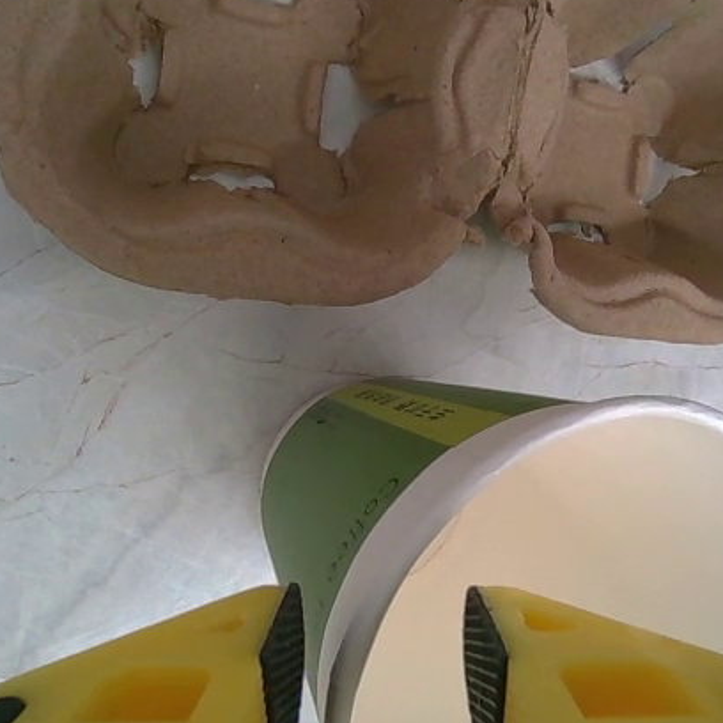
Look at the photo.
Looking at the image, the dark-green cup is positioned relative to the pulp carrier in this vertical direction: down.
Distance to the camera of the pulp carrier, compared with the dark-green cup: farther.
